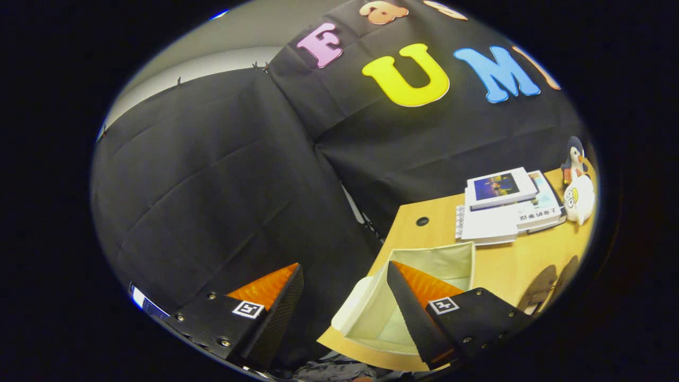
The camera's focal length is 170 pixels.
Depth reading at the surface at 245,88?
Options: 25.2 inches | 12.2 inches
Answer:
25.2 inches
i need the depth for the surface at 447,261
Options: 23.2 inches | 12.2 inches | 6.4 inches | 3.4 inches
Answer:
12.2 inches
Looking at this photo, what's the depth of the surface at 406,129?
Options: 53.1 inches | 220.8 inches | 26.1 inches | 108.3 inches
Answer:
26.1 inches
the surface at 317,125 further from lens than the surface at 389,97
Options: No | Yes
Answer:
Yes
Is distance camera to the surface at 359,93 smaller than 34 inches?
Options: No | Yes
Answer:
Yes
How far does the camera sit from the surface at 396,229?
Options: 15.8 inches | 27.9 inches | 5.1 inches | 9.0 inches
Answer:
27.9 inches
